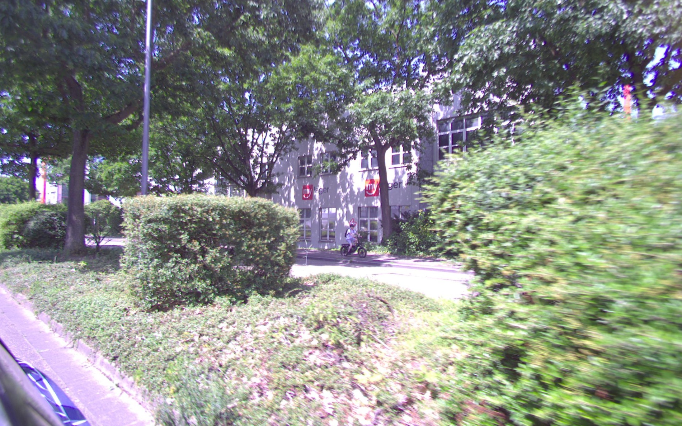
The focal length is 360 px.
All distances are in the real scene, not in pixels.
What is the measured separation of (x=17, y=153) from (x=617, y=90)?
28.2 meters

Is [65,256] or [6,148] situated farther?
[6,148]

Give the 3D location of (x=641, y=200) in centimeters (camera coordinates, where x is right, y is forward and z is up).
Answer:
(126, 152, 5)

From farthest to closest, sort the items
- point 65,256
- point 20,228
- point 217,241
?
point 20,228 > point 65,256 > point 217,241

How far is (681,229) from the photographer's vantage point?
1.31 metres

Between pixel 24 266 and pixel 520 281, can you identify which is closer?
pixel 24 266

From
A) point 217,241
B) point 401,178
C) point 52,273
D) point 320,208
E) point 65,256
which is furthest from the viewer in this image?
point 320,208

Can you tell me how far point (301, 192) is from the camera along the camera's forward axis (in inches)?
1361

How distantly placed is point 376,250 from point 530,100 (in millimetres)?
17306

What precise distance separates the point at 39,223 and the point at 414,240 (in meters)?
15.5

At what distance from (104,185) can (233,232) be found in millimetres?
38846

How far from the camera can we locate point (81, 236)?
1171 cm

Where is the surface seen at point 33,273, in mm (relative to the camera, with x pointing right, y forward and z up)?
(-7051, 8096, -1343)

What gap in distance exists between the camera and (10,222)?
12558mm

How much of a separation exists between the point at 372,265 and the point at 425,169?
1231cm

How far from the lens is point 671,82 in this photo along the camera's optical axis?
2.23 m

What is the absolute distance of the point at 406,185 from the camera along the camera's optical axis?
27.3 meters

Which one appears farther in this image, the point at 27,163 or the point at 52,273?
the point at 27,163

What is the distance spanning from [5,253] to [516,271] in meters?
16.9

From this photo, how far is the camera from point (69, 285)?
23.1 feet

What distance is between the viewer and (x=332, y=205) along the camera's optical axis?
3203 centimetres

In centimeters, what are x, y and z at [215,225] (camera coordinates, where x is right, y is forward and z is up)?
(-157, 445, -16)

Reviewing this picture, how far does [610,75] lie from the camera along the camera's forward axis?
250 centimetres
